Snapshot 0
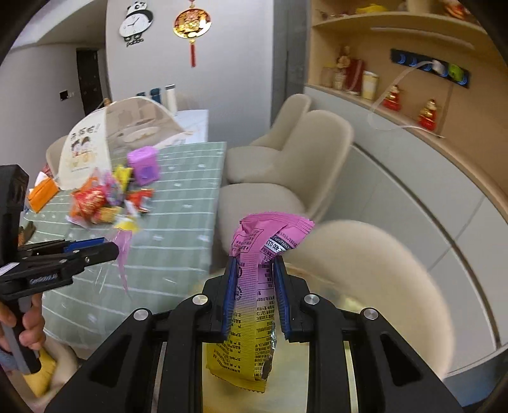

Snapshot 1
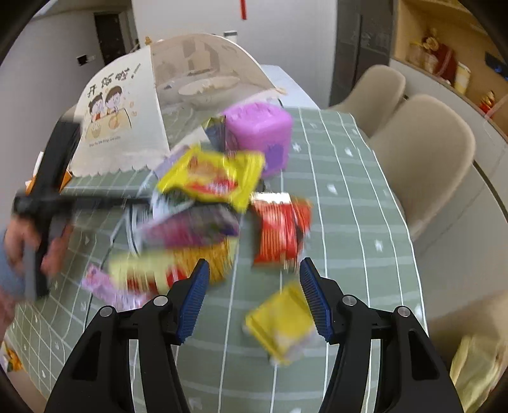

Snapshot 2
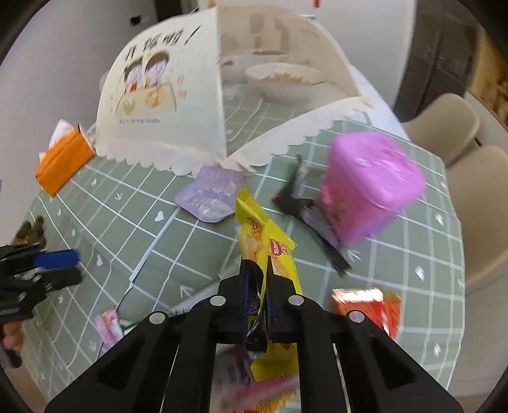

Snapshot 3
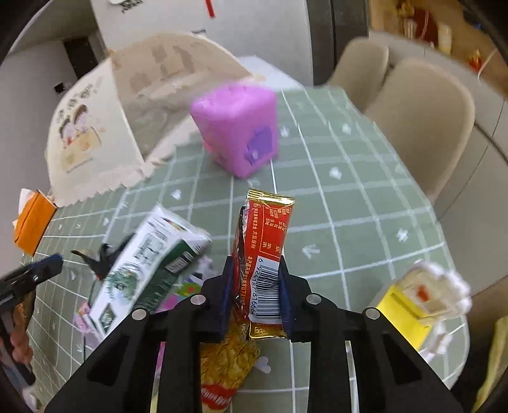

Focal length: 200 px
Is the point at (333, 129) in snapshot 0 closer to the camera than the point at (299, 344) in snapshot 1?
no

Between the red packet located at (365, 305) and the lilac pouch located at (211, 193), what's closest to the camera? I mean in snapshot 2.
red packet

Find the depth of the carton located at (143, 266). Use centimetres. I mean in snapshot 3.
15.3

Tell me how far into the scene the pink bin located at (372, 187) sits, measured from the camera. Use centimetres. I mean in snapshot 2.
12.0

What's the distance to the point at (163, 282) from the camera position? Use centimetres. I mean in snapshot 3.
15.0

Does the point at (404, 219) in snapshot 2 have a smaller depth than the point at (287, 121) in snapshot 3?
yes

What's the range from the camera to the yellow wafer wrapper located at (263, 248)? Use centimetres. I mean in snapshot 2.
12.1

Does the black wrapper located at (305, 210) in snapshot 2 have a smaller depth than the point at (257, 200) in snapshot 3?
no

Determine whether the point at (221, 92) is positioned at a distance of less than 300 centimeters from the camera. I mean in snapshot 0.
yes

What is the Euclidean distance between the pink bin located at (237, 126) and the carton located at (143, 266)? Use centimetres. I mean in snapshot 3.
15.6

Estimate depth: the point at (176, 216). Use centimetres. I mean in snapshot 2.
22.1

